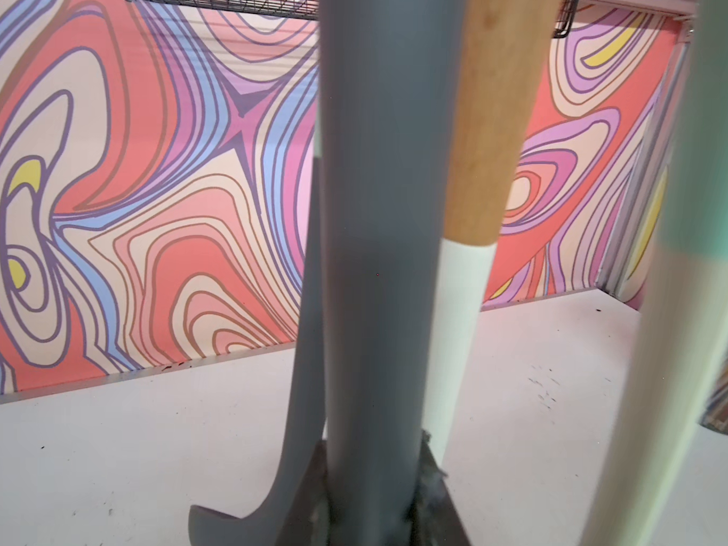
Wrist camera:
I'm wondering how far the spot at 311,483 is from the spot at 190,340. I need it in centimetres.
Approximately 48.5 centimetres

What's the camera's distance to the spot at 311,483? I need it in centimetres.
Approximately 7.1 centimetres

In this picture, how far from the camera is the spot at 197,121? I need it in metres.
Approximately 0.405 metres

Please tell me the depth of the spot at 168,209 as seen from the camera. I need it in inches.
Approximately 16.9 inches

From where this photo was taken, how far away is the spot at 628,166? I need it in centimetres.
Approximately 66.2 centimetres

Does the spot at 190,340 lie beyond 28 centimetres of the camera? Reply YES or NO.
YES

